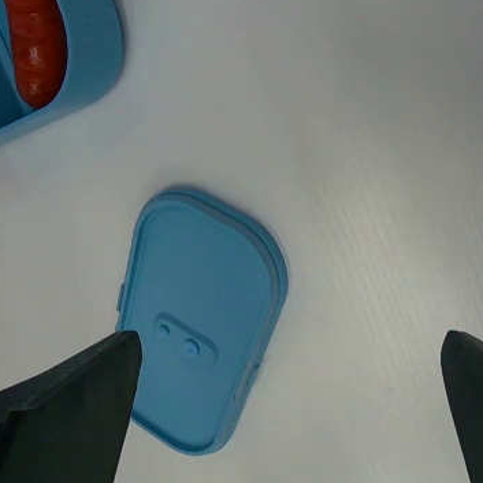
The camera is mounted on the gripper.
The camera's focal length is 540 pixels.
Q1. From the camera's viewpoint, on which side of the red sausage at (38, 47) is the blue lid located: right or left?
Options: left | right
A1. right

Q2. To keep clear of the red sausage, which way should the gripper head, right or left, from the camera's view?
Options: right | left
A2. right

